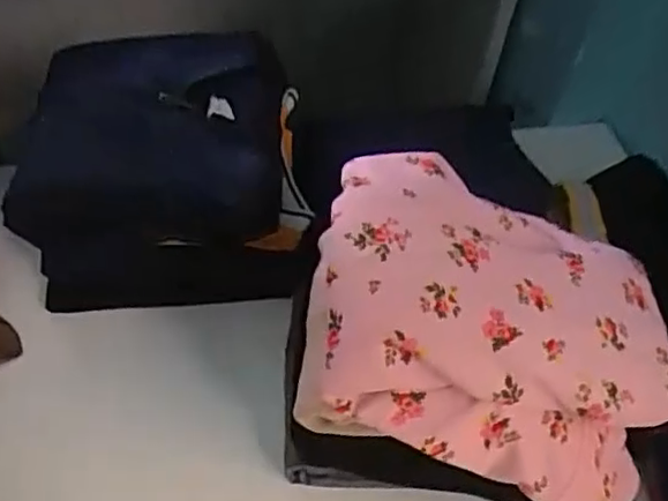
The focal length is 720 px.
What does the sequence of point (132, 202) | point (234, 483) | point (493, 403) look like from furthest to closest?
point (234, 483)
point (132, 202)
point (493, 403)

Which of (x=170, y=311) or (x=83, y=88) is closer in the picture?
(x=83, y=88)

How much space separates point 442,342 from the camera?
44.2 cm

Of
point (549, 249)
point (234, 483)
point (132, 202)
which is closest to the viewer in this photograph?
point (549, 249)

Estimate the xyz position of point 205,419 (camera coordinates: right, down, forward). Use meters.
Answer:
(-0.119, 0.157, 0.660)

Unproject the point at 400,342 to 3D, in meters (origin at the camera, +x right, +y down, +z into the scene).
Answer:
(0.040, 0.056, 0.436)

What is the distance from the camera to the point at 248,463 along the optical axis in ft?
2.137

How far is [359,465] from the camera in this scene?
52.4 cm

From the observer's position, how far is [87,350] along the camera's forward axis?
66.2 centimetres

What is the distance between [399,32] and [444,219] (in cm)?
58.5

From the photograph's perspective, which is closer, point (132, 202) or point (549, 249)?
point (549, 249)

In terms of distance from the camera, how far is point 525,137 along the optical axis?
853 mm

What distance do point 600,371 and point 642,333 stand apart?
5.0cm

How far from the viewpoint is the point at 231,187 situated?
0.574 meters

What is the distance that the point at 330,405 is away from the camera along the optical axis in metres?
0.460

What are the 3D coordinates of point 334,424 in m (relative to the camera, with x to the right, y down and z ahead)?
(0.000, 0.119, 0.491)

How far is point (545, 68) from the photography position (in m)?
0.849

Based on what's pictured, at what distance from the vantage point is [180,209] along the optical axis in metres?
0.589

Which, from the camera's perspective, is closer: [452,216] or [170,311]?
[452,216]

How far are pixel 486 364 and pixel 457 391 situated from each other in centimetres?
2.7

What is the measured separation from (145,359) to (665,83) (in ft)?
2.063

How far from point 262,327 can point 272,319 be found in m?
0.012

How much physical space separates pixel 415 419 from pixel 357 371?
0.176 feet
